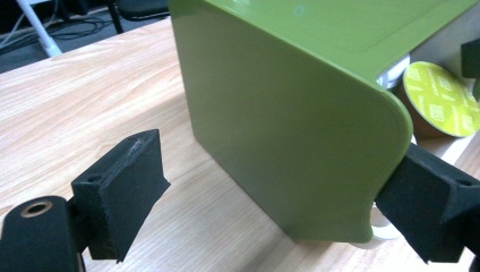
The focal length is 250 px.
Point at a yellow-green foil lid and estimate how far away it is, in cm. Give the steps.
Location: (438, 94)
Edge pixels: (409, 66), (474, 132)
Span in pixels = √((474 - 409)² + (132 - 66)²) = 93 px
Actual span ≈ 5.2 cm
Depth = focal length · actual span / span in pixels = 250 · 5.2 / 93 = 14.0 cm
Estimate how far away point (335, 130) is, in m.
0.079
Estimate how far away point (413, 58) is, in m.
0.156
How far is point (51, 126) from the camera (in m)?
0.234
